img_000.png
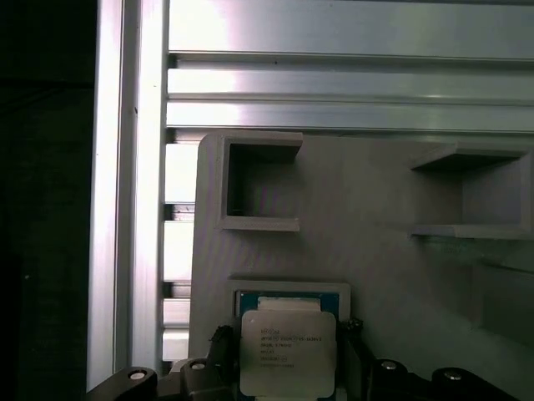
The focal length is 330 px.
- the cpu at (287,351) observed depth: 144 millimeters
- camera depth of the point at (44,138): 998 millimeters
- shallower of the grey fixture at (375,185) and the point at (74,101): The grey fixture at (375,185)
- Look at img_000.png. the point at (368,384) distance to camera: 108 millimeters
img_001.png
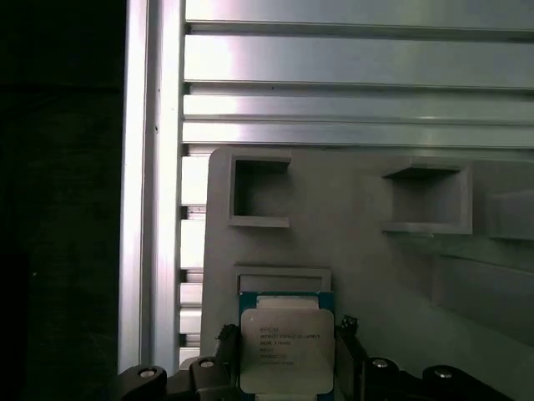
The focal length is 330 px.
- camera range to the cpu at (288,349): 150 millimeters
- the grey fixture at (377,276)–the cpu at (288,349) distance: 82 millimeters
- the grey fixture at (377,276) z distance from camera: 204 millimeters
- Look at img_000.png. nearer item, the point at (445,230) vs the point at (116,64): The point at (445,230)
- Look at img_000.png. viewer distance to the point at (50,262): 982 millimeters
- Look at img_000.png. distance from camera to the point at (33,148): 996 millimeters
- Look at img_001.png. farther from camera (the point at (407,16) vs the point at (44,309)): The point at (44,309)
